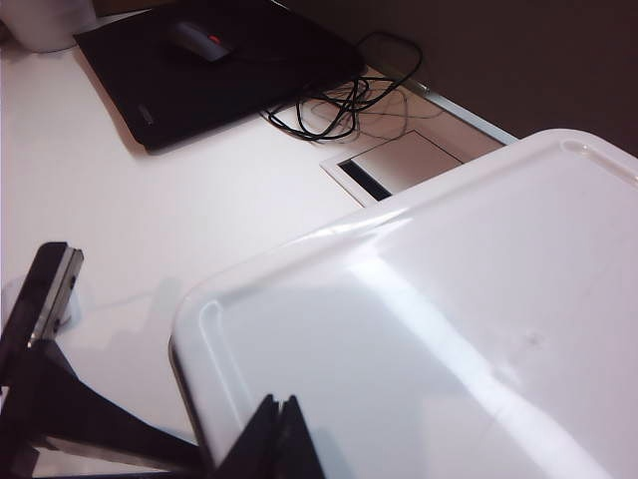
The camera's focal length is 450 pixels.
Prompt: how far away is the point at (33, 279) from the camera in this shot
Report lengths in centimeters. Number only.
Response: 19.3

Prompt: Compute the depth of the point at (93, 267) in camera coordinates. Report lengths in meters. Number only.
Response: 0.374

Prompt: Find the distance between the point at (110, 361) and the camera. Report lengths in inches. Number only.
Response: 12.3

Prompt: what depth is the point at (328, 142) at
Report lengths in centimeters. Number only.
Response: 46.6

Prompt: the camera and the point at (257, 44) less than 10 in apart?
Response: nope

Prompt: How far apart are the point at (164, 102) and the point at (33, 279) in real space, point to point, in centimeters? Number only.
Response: 35.6

